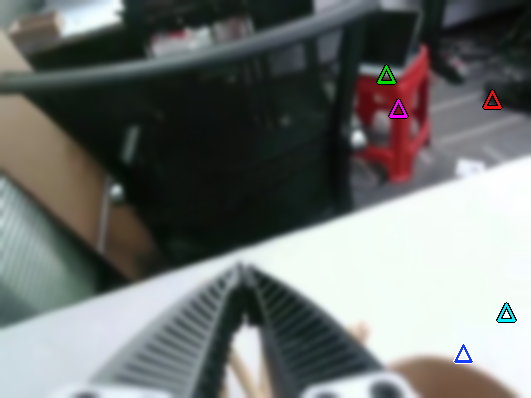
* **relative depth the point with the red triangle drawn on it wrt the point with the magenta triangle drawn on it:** 450mm
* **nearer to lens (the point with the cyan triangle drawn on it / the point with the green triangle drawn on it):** The point with the cyan triangle drawn on it
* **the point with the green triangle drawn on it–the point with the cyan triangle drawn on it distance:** 1108mm
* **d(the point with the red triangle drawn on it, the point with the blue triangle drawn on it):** 1832mm
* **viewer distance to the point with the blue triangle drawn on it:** 312mm
